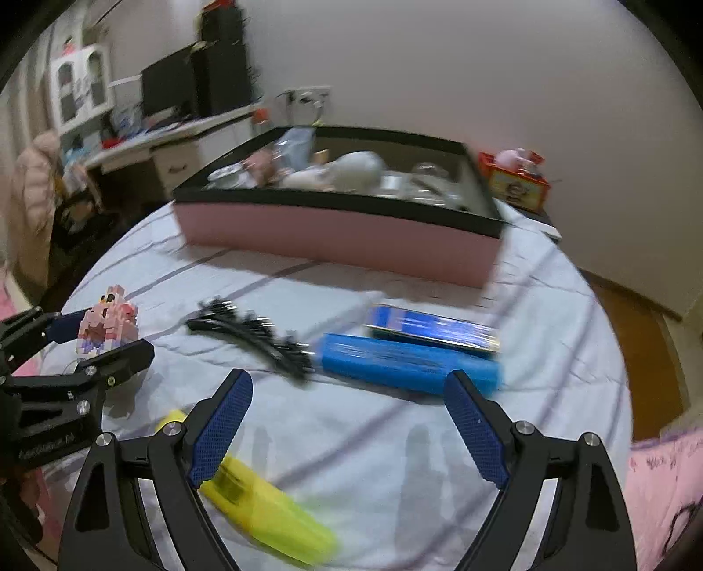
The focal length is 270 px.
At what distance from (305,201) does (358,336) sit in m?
0.097

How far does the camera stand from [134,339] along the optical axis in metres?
0.128

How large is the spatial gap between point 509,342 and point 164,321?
24.0cm

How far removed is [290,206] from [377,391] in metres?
0.134

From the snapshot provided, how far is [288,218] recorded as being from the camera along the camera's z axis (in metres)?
0.188

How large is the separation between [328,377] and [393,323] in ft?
0.156

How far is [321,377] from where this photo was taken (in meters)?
0.143

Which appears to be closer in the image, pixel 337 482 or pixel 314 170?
pixel 337 482

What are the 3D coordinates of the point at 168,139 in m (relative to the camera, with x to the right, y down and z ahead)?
(-0.719, -0.657, 0.774)

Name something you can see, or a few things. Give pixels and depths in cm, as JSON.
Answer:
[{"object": "red toy box", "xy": [518, 180], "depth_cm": 89.3}, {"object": "black hair clip", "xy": [254, 338], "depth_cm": 14.9}, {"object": "dark blue box", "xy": [433, 327], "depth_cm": 15.0}, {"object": "blue cylinder", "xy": [404, 360], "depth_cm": 13.6}]

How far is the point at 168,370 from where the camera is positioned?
0.454ft

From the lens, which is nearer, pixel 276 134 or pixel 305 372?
pixel 305 372

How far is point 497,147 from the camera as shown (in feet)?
3.249

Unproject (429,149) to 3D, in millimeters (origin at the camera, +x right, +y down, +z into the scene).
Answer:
(114, -207, 317)

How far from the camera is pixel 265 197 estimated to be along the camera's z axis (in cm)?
18.0

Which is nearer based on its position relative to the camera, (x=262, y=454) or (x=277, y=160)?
(x=262, y=454)

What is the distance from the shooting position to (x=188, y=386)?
13.3 centimetres

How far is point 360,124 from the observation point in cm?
110.3
